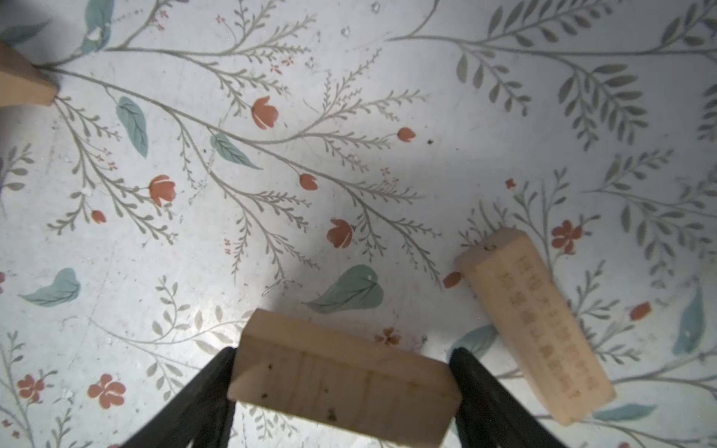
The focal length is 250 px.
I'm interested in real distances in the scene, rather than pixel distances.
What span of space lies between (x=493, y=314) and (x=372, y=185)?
69mm

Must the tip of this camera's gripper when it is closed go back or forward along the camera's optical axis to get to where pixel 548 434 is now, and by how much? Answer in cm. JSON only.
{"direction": "back", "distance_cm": 3.6}

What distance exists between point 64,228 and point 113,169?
3.4 centimetres

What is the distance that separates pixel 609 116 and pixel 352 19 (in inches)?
4.35

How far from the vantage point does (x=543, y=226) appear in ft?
0.353

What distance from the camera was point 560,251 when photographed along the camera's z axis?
0.109 meters

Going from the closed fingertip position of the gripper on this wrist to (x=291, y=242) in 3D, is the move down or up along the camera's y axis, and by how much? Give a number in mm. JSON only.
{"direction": "up", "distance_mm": 41}

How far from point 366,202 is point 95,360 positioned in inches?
5.59

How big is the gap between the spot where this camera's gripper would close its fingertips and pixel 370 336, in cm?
2.2

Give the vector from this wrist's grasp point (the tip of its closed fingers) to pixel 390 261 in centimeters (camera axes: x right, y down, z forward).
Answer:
(2.0, -3.3, 1.5)

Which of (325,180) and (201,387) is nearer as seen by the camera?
(201,387)

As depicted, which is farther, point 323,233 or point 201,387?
point 323,233

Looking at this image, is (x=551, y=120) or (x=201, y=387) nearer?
(x=201, y=387)

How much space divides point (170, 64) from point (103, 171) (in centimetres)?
5.1

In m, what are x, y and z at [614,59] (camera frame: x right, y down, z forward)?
(0.107, -0.059, 0.100)

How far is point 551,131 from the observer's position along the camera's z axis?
0.103m

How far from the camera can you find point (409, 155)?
10.5 centimetres

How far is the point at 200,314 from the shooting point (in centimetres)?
11.3

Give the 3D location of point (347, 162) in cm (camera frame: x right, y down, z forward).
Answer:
(0.0, -2.2, 10.5)

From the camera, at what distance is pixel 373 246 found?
4.29 inches

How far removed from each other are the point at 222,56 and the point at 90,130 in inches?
2.47

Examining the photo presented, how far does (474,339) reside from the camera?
11.4 cm

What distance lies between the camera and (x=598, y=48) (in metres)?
0.099

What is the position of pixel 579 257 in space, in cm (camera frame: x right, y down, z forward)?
(10.2, 1.6, 10.9)

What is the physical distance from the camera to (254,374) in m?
0.080
